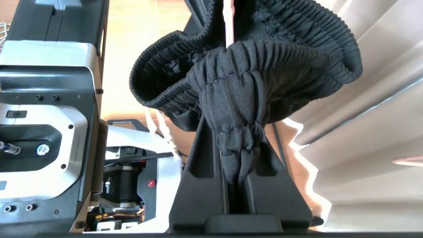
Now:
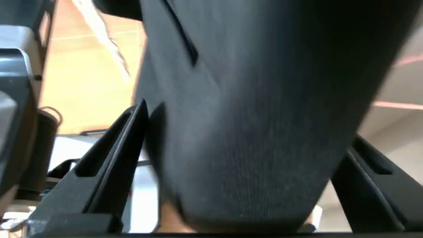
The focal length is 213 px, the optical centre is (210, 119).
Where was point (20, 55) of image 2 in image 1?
[87, 72]
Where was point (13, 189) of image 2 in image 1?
[88, 196]
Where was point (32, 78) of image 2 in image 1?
[95, 92]
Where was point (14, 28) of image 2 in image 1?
[81, 46]
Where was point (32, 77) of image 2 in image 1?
[95, 91]
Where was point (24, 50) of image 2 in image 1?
[90, 67]
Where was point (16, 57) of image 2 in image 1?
[83, 73]
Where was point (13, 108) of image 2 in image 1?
[86, 125]
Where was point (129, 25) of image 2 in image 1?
[148, 9]
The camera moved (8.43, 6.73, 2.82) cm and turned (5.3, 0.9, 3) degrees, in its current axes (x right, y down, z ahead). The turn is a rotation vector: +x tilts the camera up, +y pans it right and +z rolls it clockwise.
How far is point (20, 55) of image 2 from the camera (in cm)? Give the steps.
Same point in image 1: (87, 72)
Lens distortion: small
Without the rotation = (87, 72) rotated by (-5.3, -0.9, -3) degrees = (83, 98)
Shift in x = 83 - 20 = 63 px
Pixels from centre = 83 - 210 = -127 px
Depth = (focal length * move right - pixels from centre * move ahead) / shift = (213 * 8.43 - (-127) * 2.82) / 63 = (1795.59 - (-358.14)) / 63 = 2153.73 / 63 = 34.2 cm
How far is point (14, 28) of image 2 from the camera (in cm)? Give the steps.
Same point in image 1: (81, 46)
Lens distortion: small
Without the rotation = (81, 46) rotated by (-5.3, -0.9, -3) degrees = (77, 74)
Shift in x = 77 - 14 = 63 px
Pixels from centre = 77 - 210 = -133 px
Depth = (focal length * move right - pixels from centre * move ahead) / shift = (213 * 8.43 - (-133) * 2.82) / 63 = (1795.59 - (-375.06)) / 63 = 2170.65 / 63 = 34.5 cm
